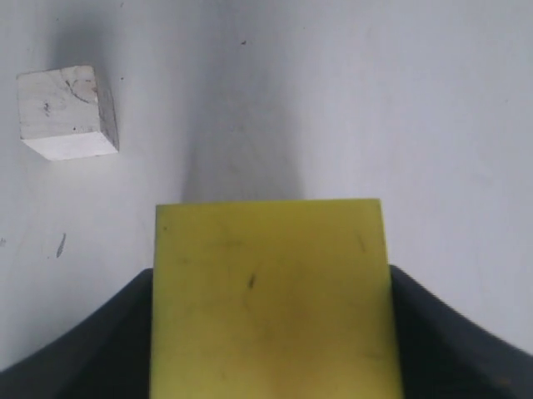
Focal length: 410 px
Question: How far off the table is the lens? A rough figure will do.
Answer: It's 253 millimetres up.

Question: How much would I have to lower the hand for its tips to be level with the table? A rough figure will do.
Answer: I'd estimate 129 millimetres.

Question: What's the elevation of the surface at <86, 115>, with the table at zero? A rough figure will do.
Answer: Its height is 39 millimetres.

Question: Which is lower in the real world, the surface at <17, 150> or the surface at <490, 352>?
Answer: It's the surface at <17, 150>.

